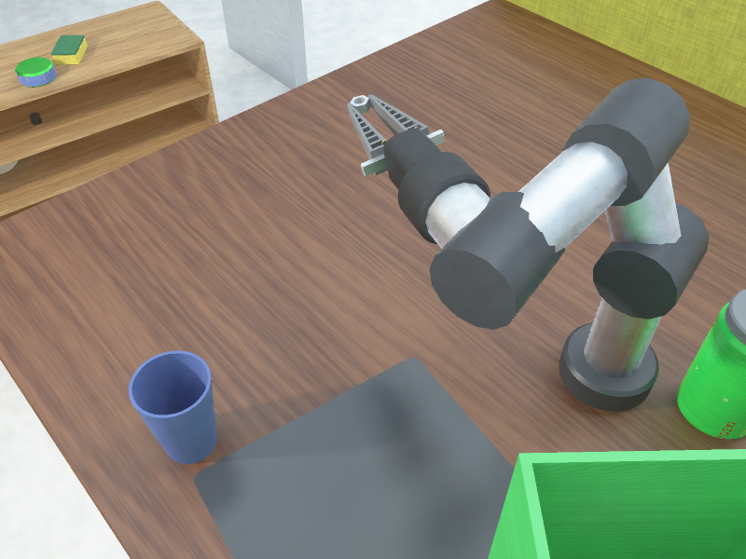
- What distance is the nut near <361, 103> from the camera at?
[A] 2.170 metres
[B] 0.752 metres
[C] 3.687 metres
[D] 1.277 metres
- [B] 0.752 metres
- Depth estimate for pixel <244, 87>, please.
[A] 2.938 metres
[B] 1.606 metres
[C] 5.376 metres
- [A] 2.938 metres
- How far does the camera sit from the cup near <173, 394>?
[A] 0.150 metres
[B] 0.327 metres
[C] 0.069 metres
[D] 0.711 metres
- [D] 0.711 metres
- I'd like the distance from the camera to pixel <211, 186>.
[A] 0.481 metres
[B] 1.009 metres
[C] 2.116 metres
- [B] 1.009 metres
